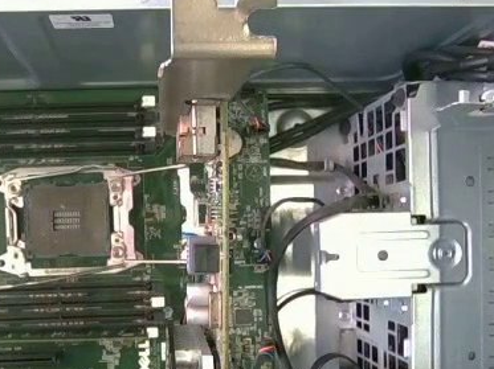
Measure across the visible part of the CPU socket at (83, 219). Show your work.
Real span ≈ 8.5 cm
Edge pixels: (5, 222), (127, 218)
Span in pixels = √((127 − 5)² + (222 − 218)²) = 122 px
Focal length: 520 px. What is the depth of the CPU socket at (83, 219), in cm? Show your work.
Distance = focal length × real span ÷ span in pixels = 520 × 8.5 ÷ 122 = 36.2 cm
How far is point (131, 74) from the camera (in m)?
0.340
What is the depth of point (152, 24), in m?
0.253
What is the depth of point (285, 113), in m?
0.383
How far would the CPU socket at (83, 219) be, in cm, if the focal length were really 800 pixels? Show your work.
Distance = focal length × real span ÷ span in pixels = 800 × 8.5 ÷ 122 = 55.7 cm
